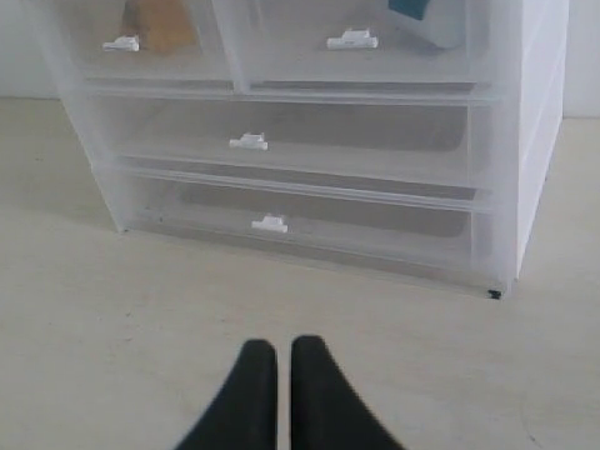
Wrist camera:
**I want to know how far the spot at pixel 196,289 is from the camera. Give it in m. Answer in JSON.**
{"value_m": 0.485}

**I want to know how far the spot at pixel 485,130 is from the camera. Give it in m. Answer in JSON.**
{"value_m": 0.360}

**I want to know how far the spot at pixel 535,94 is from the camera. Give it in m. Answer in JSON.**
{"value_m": 0.396}

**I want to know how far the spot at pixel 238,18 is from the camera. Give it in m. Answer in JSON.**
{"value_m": 0.381}

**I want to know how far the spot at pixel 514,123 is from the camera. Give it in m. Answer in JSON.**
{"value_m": 0.350}

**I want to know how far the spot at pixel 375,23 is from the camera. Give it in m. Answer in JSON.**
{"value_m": 0.351}

